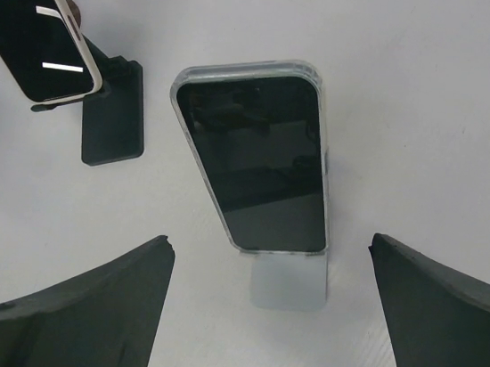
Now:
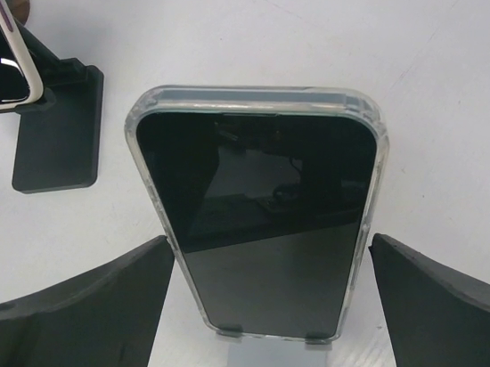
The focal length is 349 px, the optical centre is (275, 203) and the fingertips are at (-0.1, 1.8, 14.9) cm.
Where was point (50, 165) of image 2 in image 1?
[108, 141]
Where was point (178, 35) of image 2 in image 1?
[200, 28]
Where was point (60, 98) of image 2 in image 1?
[113, 88]
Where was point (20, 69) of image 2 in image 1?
[86, 67]
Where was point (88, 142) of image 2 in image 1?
[135, 121]
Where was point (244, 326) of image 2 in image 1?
[260, 247]
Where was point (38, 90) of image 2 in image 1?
[99, 82]
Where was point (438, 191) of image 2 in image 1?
[418, 141]
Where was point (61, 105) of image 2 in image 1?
[114, 94]
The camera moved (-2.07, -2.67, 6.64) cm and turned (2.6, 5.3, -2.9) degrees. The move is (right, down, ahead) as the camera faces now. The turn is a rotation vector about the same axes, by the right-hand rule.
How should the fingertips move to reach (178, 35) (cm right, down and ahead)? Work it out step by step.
Same point in image 1: (200, 28)
Lens distortion: small
Without the rotation = (200, 28) rotated by (-2.6, -5.3, 2.9) degrees = (176, 39)
Parallax in y = 39 - 35 = 4 px, too small to triangulate
Depth ≈ 32.2 cm
Right of the camera ≈ -9.0 cm
Down from the camera ≈ -15.7 cm
Offset = (right, down, depth) - fingertips = (-9.0, -15.7, 32.2) - (-0.1, 1.8, 14.9) = (-8.9, -17.5, 17.3) cm
Is that point where the fingertips would close? no
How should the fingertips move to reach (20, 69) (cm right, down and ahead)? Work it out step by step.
Same point in image 1: (86, 67)
Lens distortion: small
Without the rotation = (86, 67) rotated by (-2.6, -5.3, 2.9) degrees = (53, 67)
Parallax in x = 53 - 20 = 33 px
Pixels from centre = 53 - 275 = -222 px
Depth = (focal length × move right - pixels from centre × move ahead) / parallax = (349 × (-2.07) - (-222) × 6.64) / 33 = (-722.43 - (-1474.08)) / 33 = 751.65 / 33 = 22.8 cm
Right of the camera ≈ -16.9 cm
Down from the camera ≈ -8.9 cm
Offset = (right, down, depth) - fingertips = (-16.9, -8.9, 22.8) - (-0.1, 1.8, 14.9) = (-16.8, -10.7, 7.9) cm
Is that point where the fingertips would close? no
